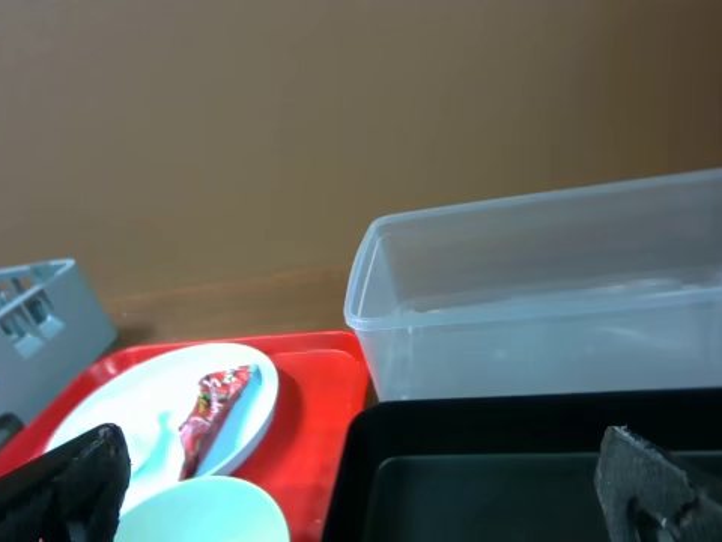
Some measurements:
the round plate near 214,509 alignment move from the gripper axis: Left: 8.6 cm, down: 17.0 cm.
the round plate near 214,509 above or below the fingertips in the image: Below.
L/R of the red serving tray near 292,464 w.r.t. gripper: Left.
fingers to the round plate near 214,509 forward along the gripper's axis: 12.4 cm.
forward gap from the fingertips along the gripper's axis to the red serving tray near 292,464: 18.3 cm.
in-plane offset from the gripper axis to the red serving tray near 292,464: Left: 5.1 cm, down: 19.6 cm.
